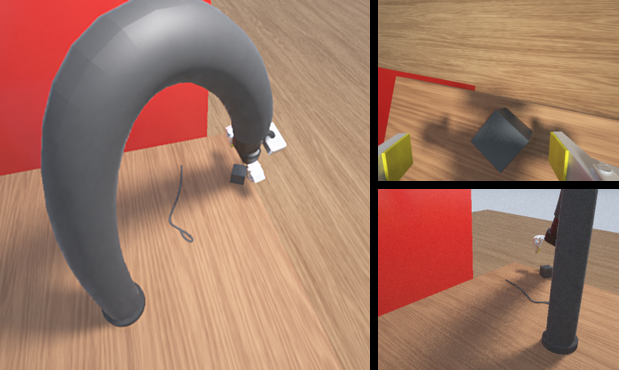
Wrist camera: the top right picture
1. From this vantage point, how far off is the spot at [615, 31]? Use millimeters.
836
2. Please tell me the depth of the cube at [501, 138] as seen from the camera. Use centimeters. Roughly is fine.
12
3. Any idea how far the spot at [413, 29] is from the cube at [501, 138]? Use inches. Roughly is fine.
61
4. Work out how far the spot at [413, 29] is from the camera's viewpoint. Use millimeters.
1314
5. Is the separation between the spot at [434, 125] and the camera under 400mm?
yep
